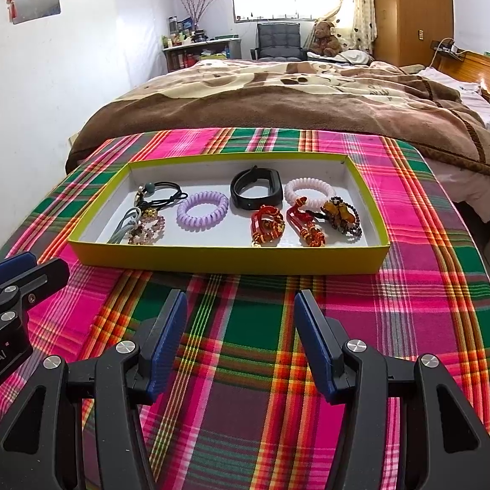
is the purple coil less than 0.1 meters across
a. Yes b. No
a

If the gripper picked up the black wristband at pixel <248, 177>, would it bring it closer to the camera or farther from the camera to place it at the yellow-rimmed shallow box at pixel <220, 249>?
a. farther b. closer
b

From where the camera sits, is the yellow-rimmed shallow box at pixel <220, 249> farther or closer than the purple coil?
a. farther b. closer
b

